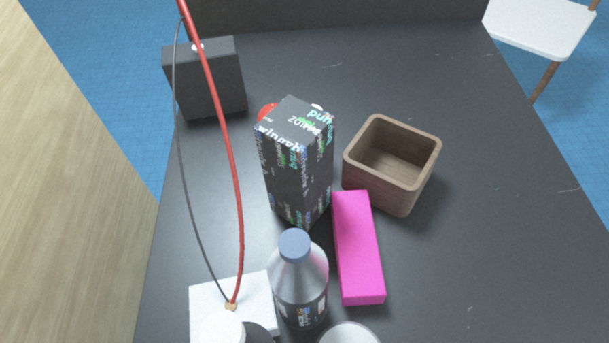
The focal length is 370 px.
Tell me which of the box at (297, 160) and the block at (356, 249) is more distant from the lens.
The block.
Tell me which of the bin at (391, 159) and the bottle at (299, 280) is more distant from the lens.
The bin.
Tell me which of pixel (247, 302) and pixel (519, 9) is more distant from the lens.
Pixel (519, 9).
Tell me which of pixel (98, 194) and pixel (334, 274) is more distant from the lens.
Pixel (98, 194).
